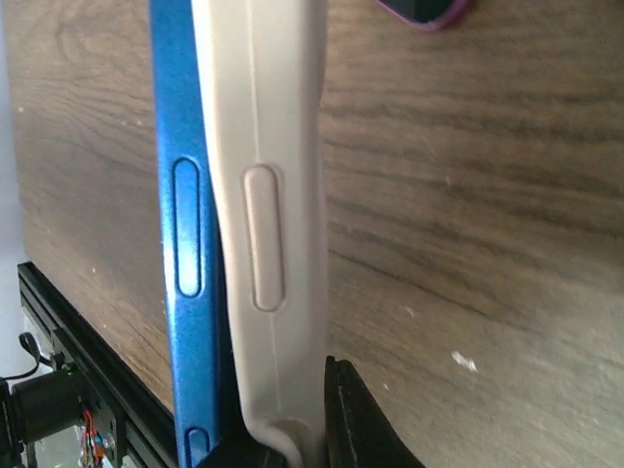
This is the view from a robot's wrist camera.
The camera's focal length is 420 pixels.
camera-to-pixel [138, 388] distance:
37.5 centimeters
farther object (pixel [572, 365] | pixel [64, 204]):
pixel [64, 204]
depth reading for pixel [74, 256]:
44.1 centimeters
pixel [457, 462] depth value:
15.6 centimeters
